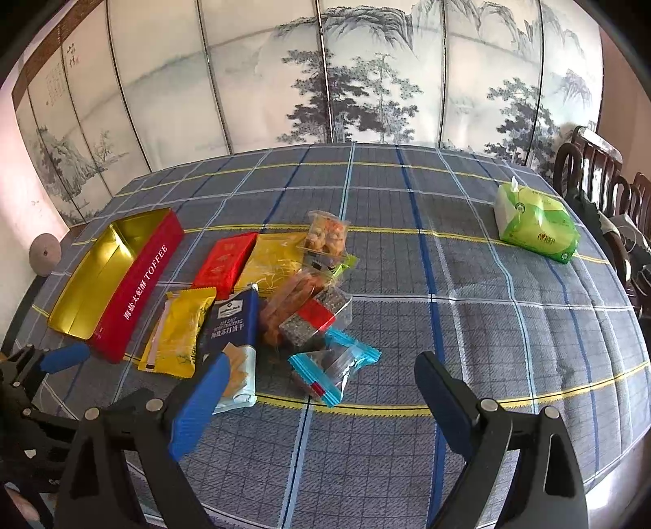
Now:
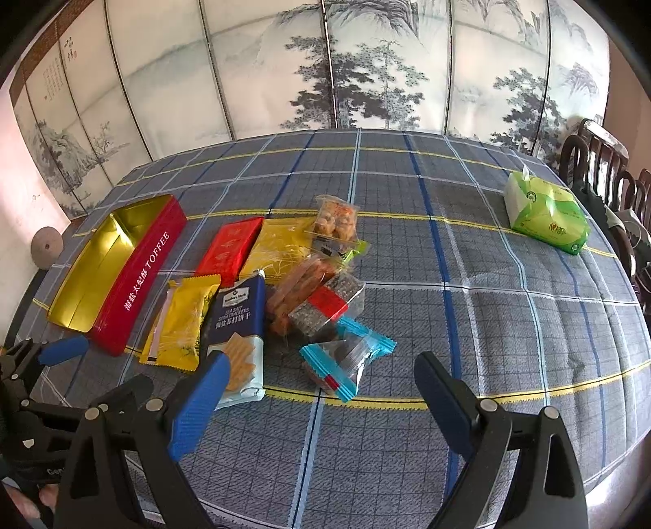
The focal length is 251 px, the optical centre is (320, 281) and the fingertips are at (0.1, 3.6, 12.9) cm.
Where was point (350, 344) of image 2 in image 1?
[335, 354]
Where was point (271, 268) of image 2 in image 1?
[265, 282]
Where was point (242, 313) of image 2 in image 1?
[236, 324]
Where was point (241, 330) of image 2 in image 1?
[235, 340]
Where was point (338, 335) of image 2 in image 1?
[326, 345]
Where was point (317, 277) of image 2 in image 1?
[307, 290]
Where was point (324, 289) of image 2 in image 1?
[313, 302]
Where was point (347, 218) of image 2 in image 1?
[337, 233]
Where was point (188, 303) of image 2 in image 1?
[185, 313]
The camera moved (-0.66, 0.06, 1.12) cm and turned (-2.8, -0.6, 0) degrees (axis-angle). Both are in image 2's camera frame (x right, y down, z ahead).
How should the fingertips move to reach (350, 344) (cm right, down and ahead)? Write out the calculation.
Same point in image 1: (335, 354)
Lens distortion: small
Corrected for the turn = (335, 354) rotated by (2.8, 0.6, 0) degrees = (337, 341)
Disparity in x = 337 - 350 = -13 px
Pixels from centre = 337 - 320 = 17 px
Depth = (focal length · move right - pixels from centre · move ahead) / disparity = (251 · (-0.66) - 17 · 1.12) / (-13) = (-165.66 - 19.04) / (-13) = -184.7 / (-13) = 14.2 cm
Right of the camera = (x - centre x) · depth / focal length = (350 - 320) · 14.2 / 251 = 1.7 cm
Down from the camera = (y - centre y) · depth / focal length = (344 - 281) · 14.2 / 251 = 3.6 cm
Offset = (right, down, depth) - fingertips = (1.7, 3.6, 14.2) - (0.1, 3.6, 12.9) = (1.6, 0.0, 1.3) cm
If I closed now, would that point be between the fingertips? maybe
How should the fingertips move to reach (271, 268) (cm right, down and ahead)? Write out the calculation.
Same point in image 1: (265, 282)
Lens distortion: small
Corrected for the turn = (265, 282) rotated by (2.8, 0.6, 0) degrees = (268, 270)
Disparity in x = 268 - 271 = -3 px, too small to triangulate
Depth by eye ≈ 25.0 cm
Right of the camera = (x - centre x) · depth / focal length = (271 - 320) · 25.0 / 251 = -4.9 cm
Down from the camera = (y - centre y) · depth / focal length = (268 - 281) · 25.0 / 251 = -1.3 cm
Offset = (right, down, depth) - fingertips = (-4.9, -1.3, 25.0) - (0.1, 3.6, 12.9) = (-5.0, -4.9, 12.1) cm
If I closed now, would that point be between the fingertips? no
